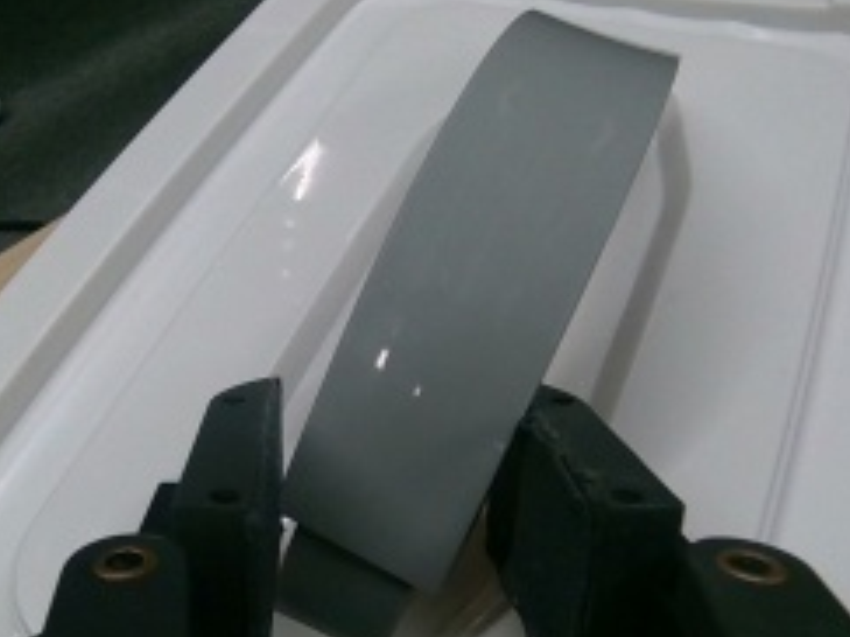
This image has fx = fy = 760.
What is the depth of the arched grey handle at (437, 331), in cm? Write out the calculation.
True span ~ 2.6 cm
Edges: (353, 305), (547, 365)
Span in the image = sqrt((547 - 353)**2 + (365 - 305)**2) = 203 px
Depth = focal length * true span / span in the image = 760 * 2.6 / 203 = 9.7 cm
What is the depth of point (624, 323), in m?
0.18
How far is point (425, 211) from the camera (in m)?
0.10
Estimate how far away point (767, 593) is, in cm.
6.6
